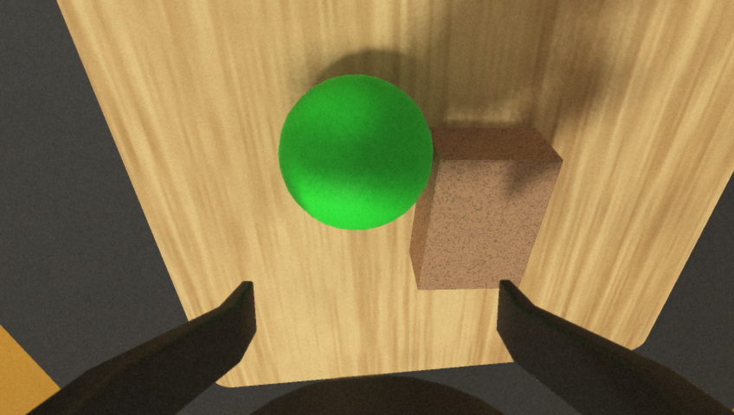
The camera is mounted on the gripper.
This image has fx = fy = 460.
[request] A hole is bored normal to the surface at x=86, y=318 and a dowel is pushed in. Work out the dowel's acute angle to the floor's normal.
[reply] 0 degrees
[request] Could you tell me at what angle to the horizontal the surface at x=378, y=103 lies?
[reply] 64 degrees
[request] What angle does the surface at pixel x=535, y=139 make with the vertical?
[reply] 0 degrees
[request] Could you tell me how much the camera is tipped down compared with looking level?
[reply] 53 degrees
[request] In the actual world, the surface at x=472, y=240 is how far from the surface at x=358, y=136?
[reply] 10cm
